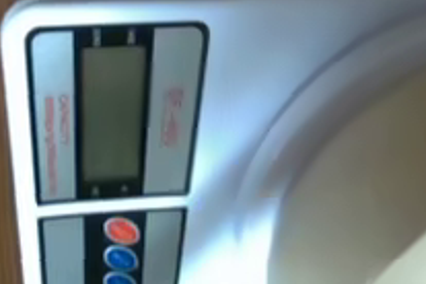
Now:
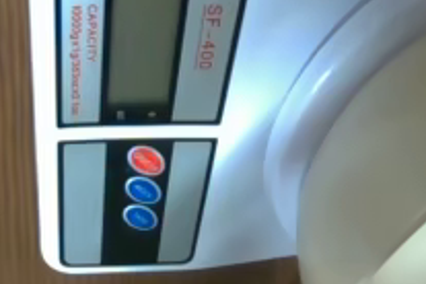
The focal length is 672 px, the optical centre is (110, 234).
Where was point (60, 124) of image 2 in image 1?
[39, 202]
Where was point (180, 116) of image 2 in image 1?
[150, 189]
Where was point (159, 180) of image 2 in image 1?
[135, 248]
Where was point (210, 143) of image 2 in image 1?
[181, 212]
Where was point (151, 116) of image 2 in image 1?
[124, 190]
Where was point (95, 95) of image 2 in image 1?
[71, 174]
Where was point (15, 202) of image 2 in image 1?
[0, 275]
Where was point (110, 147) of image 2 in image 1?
[87, 220]
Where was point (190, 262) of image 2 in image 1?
out of view
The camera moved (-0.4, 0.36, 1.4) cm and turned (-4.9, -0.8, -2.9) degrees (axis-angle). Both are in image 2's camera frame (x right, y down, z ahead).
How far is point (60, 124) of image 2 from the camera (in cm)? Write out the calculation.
Same point in image 1: (39, 202)
Lens distortion: small
Without the rotation = (39, 202) rotated by (4.9, 0.8, 2.9) degrees = (51, 141)
Disparity in y = 141 − 124 = 17 px
Pixels from centre = 141 − 234 = -93 px
Depth = (focal length × move down − pixels from centre × move ahead) / disparity = (672 × 0.36 − (-93) × 1.4) / 17 = (241.92 − (-130.2)) / 17 = 372.12 / 17 = 21.9 cm
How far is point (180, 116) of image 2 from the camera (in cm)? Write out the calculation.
Same point in image 1: (150, 189)
Lens distortion: small
Without the rotation = (150, 189) rotated by (4.9, 0.8, 2.9) degrees = (164, 133)
Disparity in y = 133 − 116 = 17 px
Pixels from centre = 133 − 234 = -101 px
Depth = (focal length × move down − pixels from centre × move ahead) / disparity = (672 × 0.36 − (-101) × 1.4) / 17 = (241.92 − (-141.4)) / 17 = 383.32 / 17 = 22.5 cm
